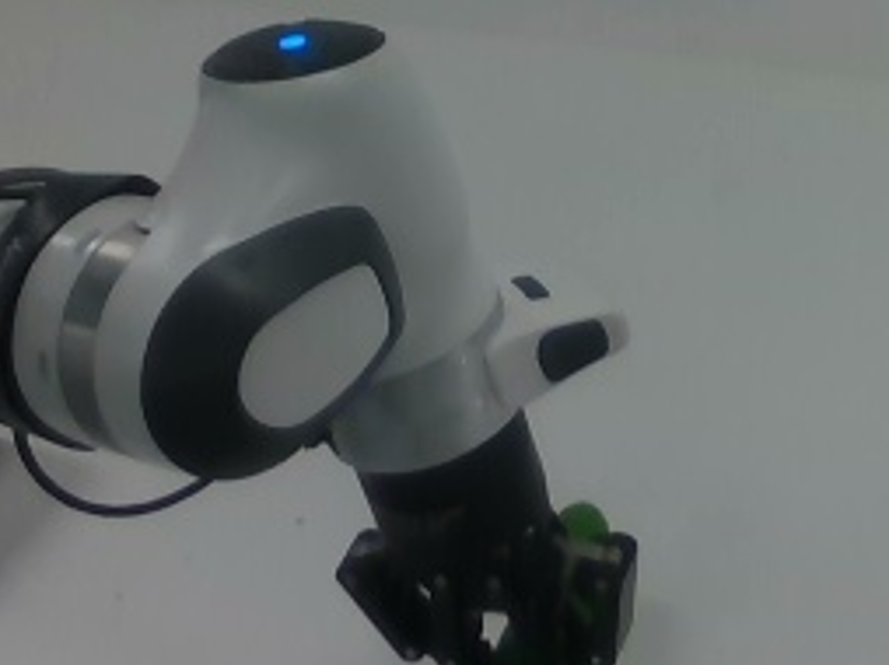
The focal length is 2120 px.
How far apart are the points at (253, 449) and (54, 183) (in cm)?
14.6
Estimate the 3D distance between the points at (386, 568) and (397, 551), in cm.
5.8
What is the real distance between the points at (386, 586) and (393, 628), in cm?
2.2
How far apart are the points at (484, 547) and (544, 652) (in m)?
0.079
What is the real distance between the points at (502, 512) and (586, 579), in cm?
5.7
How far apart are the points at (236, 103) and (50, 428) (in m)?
0.140
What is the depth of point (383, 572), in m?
0.940
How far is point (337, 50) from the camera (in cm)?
77.7
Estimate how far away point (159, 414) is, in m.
0.728
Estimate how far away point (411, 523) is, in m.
0.868
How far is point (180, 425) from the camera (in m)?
0.731
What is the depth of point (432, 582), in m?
0.912
